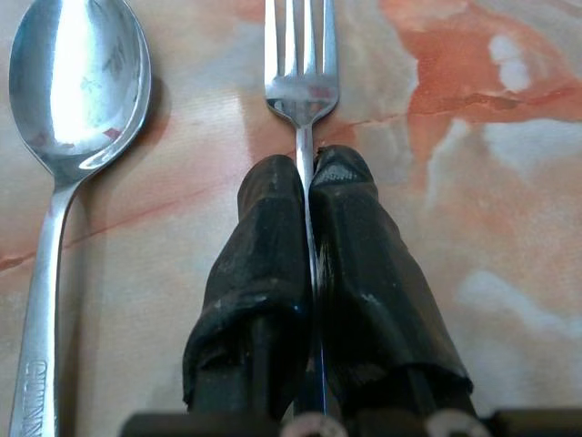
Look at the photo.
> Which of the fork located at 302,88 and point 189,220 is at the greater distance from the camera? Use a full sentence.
Comparing how far the fork located at 302,88 and point 189,220 are from the camera, the farther is the fork located at 302,88.
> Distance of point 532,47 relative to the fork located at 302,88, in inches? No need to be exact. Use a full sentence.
From the fork located at 302,88 to point 532,47 it is 3 inches.
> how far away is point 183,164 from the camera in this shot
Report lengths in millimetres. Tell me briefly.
Point 183,164 appears at a camera distance of 110 millimetres.
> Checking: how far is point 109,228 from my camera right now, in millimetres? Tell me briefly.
The camera is separated from point 109,228 by 102 millimetres.
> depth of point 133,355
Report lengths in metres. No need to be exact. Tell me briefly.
The camera sees point 133,355 at a depth of 0.09 metres.
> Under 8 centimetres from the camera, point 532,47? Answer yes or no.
no
